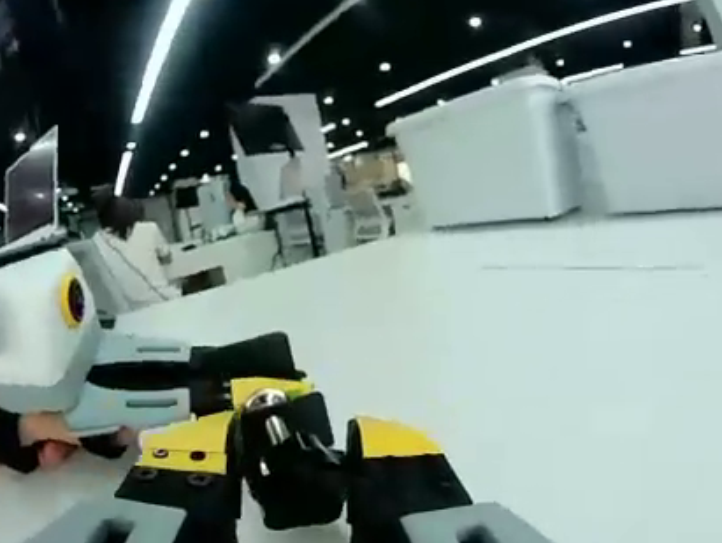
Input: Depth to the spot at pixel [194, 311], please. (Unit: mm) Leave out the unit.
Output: 547
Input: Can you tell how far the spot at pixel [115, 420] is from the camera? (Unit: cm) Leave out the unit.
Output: 13.7
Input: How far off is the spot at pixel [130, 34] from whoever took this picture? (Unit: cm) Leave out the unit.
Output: 225.3
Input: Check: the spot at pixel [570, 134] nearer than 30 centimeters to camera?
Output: no
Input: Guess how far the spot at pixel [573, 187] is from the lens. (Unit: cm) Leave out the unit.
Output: 68.3
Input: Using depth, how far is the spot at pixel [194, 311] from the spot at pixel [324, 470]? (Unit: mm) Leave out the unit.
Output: 515
